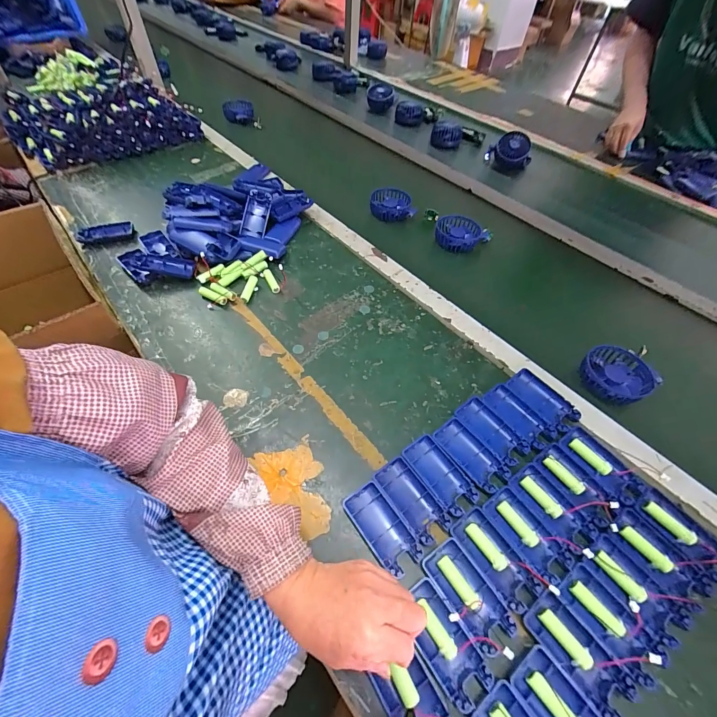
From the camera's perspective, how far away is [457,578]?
34.3 cm

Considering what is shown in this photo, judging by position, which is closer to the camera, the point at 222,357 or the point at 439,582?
the point at 439,582

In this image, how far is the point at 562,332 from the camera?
2.476 ft

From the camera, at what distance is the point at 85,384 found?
0.812 ft

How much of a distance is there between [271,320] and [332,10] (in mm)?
2194

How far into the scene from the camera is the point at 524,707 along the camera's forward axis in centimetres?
29.0

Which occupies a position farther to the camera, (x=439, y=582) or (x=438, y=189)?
(x=438, y=189)

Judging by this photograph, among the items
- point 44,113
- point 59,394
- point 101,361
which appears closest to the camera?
point 59,394

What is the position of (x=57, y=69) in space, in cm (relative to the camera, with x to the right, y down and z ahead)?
(-94.6, -90.8, 106.6)

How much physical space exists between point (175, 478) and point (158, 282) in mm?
418

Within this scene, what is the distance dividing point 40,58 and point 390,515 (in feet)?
5.64

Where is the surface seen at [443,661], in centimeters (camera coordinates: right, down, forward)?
(7.8, 28.0, 31.3)

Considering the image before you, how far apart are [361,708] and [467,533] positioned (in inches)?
7.06

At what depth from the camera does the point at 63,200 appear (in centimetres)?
72.6

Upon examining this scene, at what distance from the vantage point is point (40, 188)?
2.493ft

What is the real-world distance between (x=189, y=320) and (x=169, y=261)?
0.14 metres

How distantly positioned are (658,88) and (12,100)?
181.7 centimetres

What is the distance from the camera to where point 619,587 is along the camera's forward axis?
1.112ft

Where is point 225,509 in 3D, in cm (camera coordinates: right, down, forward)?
(-11.8, 13.4, 30.1)

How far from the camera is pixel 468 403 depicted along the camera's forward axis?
1.517ft

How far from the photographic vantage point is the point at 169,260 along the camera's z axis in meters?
0.60

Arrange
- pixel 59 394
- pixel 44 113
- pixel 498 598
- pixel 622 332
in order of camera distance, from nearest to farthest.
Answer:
1. pixel 59 394
2. pixel 498 598
3. pixel 622 332
4. pixel 44 113

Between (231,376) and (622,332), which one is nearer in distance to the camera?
(231,376)
